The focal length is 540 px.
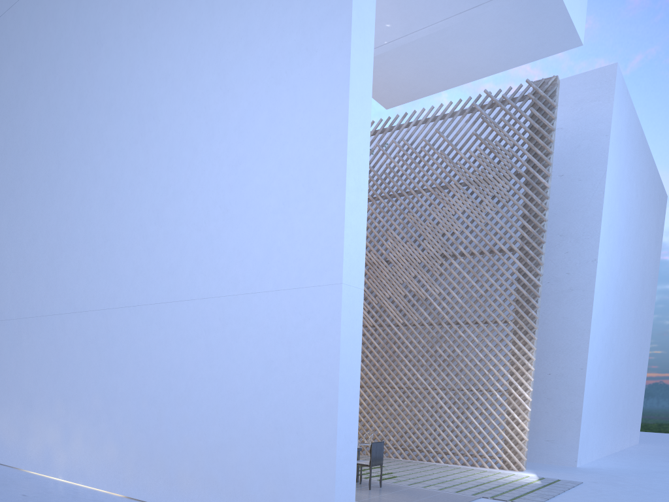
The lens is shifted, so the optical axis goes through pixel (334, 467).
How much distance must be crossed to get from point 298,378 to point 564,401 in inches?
194

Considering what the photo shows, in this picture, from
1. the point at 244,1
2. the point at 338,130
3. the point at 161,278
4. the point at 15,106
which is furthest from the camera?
the point at 15,106

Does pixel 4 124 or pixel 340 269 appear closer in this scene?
pixel 340 269

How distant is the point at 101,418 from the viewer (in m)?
4.15

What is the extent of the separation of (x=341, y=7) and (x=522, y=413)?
439 cm

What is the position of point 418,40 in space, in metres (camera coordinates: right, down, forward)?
(0.75, -3.80, 4.79)

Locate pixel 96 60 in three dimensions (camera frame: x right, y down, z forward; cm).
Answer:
(-166, -284, 375)

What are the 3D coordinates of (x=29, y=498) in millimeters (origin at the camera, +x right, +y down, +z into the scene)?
(-2219, 227, 3913)

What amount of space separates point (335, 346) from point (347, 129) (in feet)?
3.34

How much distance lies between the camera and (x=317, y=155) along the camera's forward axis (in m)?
2.70

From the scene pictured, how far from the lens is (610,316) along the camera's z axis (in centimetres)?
728

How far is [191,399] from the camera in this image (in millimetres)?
3476

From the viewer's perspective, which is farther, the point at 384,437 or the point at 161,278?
the point at 384,437

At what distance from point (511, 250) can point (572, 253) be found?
104cm

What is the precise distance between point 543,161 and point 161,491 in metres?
5.25

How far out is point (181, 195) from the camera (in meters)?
3.35

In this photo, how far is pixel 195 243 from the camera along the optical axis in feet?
10.9

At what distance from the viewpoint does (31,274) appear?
4.62 m

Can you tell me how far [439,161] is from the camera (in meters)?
7.44

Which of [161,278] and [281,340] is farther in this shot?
[161,278]

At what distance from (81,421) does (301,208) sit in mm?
2615

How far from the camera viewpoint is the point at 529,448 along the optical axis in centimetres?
707

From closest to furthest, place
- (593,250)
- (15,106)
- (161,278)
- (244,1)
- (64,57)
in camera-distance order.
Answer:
(244,1) → (161,278) → (64,57) → (15,106) → (593,250)
